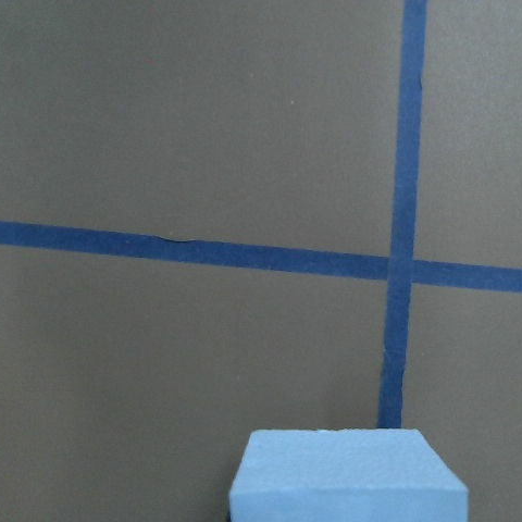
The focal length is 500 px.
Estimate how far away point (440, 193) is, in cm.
21.3
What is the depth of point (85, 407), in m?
0.207
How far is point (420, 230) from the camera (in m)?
0.212
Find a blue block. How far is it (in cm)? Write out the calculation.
Location: (347, 475)
Opposite edges: (236, 475), (455, 475)
Size in pixels = 455 - 236 = 219 px
Real size ≈ 5.8 cm
Depth = focal length * real size / size in pixels = 500 * 5.8 / 219 = 13.2 cm
